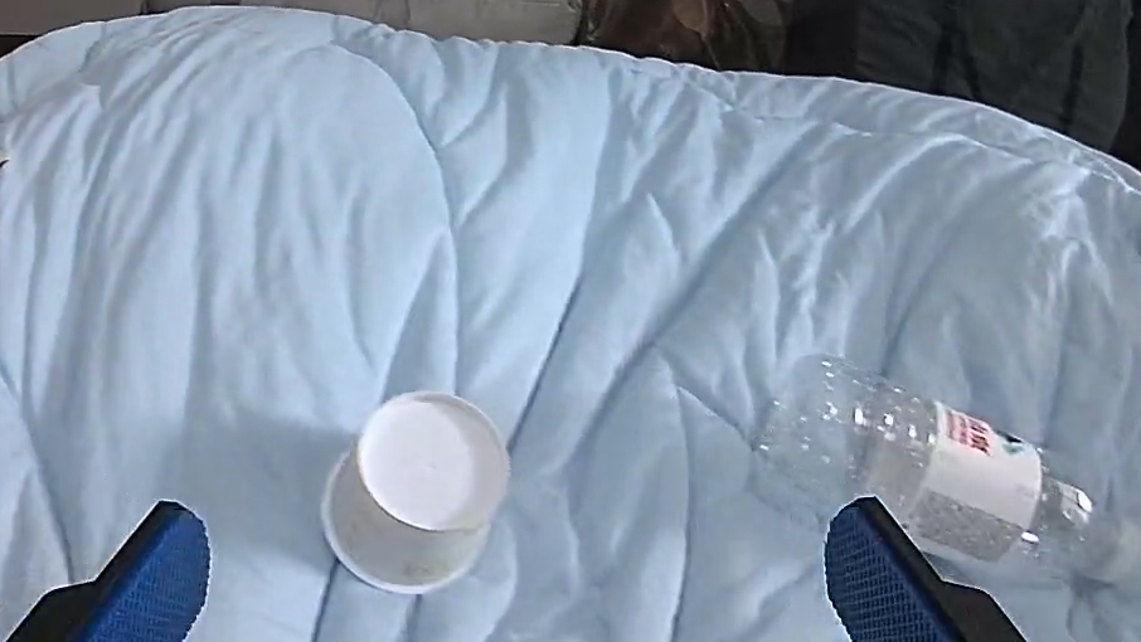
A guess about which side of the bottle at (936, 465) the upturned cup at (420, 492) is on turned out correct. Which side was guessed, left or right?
Left
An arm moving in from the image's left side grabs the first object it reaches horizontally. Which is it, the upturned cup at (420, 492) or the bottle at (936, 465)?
The upturned cup
